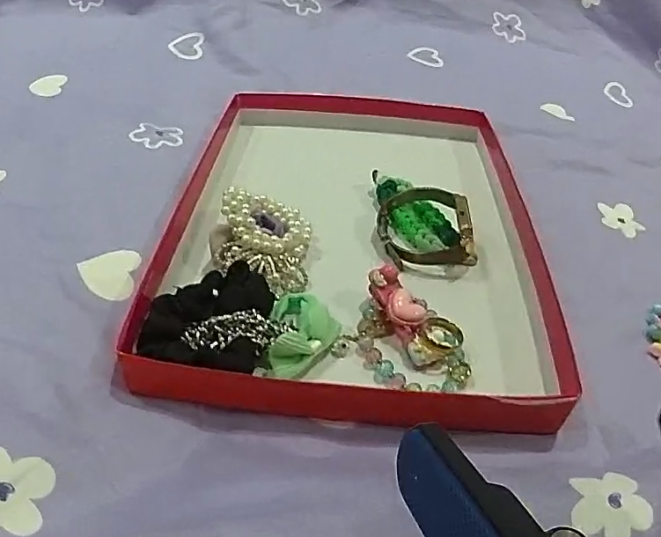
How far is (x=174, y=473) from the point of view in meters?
0.202

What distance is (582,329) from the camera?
292 millimetres

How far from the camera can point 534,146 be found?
44.6 cm

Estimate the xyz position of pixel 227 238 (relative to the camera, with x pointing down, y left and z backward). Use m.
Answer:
(-0.017, 0.058, -0.303)

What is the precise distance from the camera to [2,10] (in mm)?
494

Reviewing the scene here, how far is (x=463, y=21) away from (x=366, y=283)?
41.0cm

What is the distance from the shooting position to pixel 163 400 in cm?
23.3

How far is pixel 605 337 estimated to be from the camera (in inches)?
11.37

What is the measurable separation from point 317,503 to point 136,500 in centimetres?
7.1

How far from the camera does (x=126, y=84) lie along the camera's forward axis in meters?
0.451

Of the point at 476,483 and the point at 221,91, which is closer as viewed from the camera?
the point at 476,483

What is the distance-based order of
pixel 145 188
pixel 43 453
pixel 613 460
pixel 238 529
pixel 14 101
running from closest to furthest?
pixel 238 529
pixel 43 453
pixel 613 460
pixel 145 188
pixel 14 101

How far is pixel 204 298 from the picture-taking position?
0.876 ft

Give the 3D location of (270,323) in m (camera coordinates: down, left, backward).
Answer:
(0.027, 0.029, -0.262)

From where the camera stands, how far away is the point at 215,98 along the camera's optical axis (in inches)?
17.75

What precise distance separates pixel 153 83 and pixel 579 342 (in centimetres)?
40.2

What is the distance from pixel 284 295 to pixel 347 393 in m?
0.089

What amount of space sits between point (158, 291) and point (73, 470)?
11.2cm

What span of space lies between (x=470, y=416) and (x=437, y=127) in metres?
0.283

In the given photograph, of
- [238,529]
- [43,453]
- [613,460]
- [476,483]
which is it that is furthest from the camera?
[613,460]

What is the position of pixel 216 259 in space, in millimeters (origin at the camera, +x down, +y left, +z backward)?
(-5, 64, -299)

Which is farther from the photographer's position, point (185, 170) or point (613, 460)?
point (185, 170)

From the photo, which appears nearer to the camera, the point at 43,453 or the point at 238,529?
the point at 238,529
